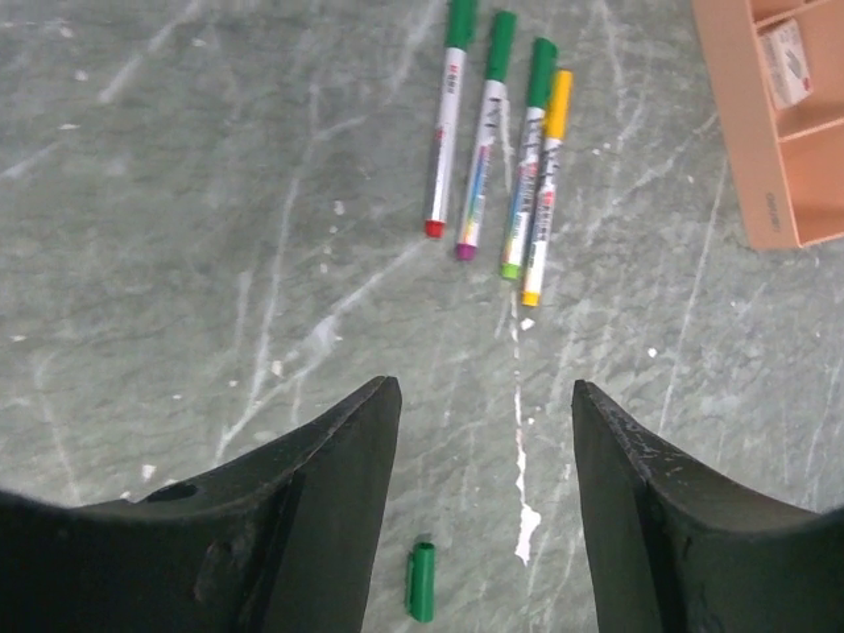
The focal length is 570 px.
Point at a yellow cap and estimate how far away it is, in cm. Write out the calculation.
Position in the image: (562, 79)
Edges: (553, 137), (563, 69)
Size in the image = √((563 - 553)² + (137 - 69)²) = 69 px
True size ≈ 4.1 cm
Distance from the camera = focal length · true size / size in the image = 570 · 4.1 / 69 = 33.9 cm
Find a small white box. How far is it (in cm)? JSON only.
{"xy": [783, 52], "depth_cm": 40.3}
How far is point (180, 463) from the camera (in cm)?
24.9
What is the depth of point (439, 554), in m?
0.324
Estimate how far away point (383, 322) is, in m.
0.296
